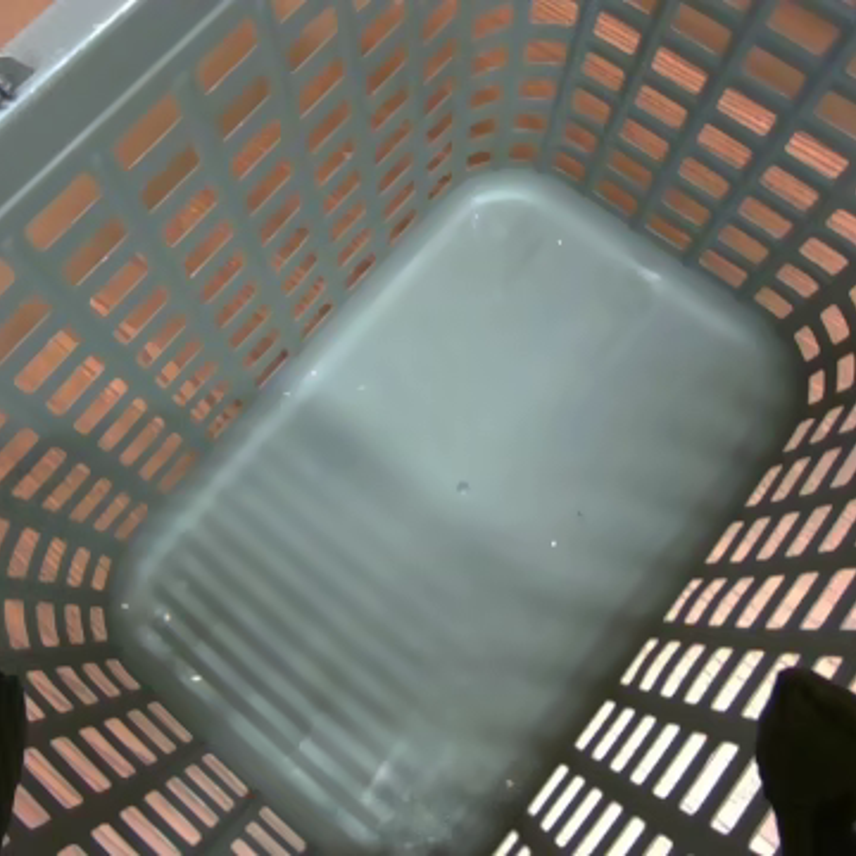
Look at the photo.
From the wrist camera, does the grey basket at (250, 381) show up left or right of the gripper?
left
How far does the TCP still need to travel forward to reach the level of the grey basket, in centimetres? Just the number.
25.4
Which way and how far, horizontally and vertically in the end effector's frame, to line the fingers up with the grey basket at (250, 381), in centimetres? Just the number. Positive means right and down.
-5.9, 6.3
